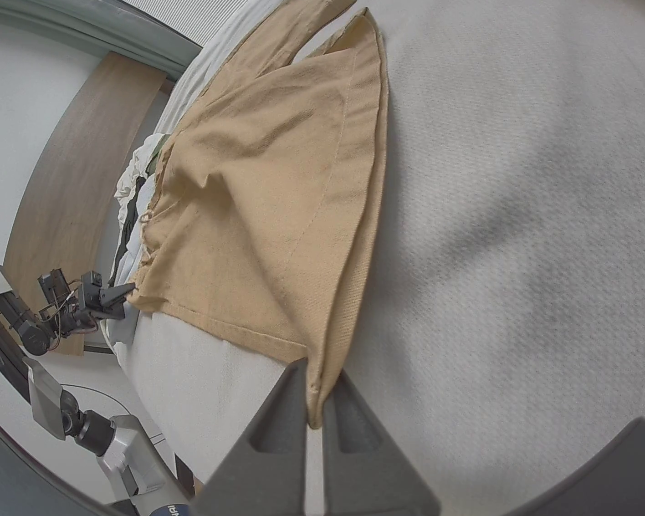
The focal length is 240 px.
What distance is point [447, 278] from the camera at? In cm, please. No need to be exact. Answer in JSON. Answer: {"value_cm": 8}
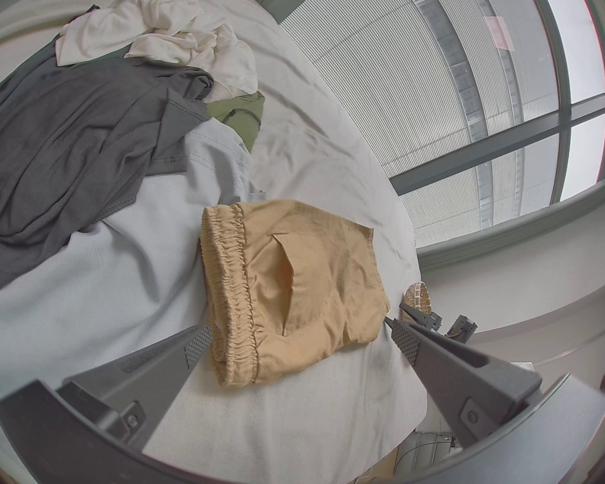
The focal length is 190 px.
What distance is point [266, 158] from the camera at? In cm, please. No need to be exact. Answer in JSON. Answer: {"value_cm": 30}
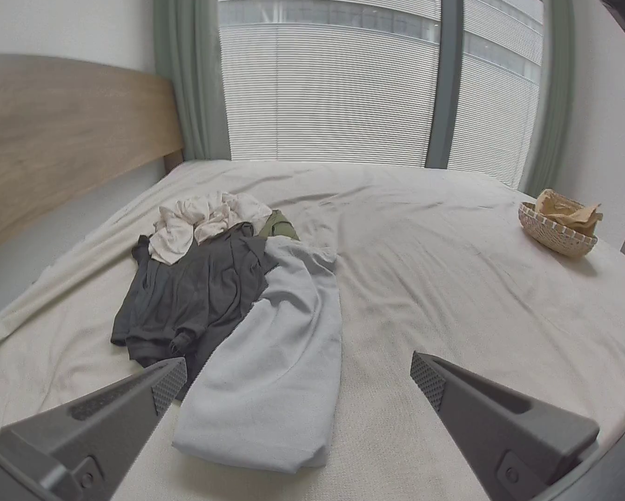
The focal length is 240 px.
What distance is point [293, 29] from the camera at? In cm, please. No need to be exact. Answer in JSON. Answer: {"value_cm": 104}
